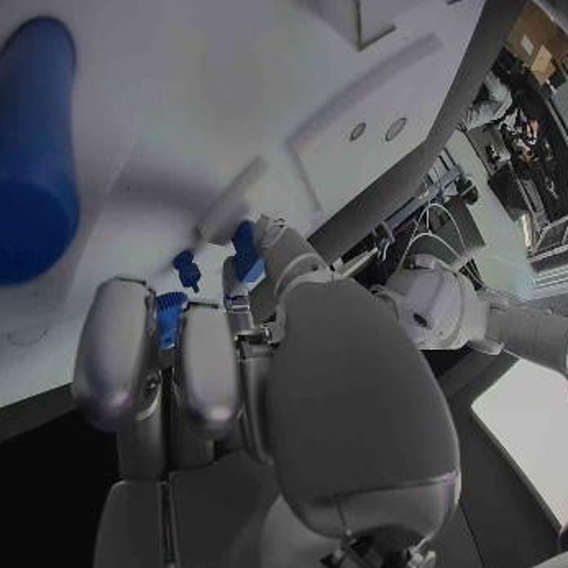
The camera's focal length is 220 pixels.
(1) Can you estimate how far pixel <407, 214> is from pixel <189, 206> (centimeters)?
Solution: Just about 137.7 cm.
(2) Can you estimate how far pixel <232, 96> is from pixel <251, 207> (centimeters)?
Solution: Just about 6.4 cm.
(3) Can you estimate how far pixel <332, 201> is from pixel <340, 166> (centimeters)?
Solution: Just about 5.6 cm.
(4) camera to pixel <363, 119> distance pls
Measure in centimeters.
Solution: Looks like 12.0 cm.
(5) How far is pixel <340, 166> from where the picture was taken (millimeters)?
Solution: About 158 mm.
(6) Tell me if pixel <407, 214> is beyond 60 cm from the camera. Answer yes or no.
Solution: yes
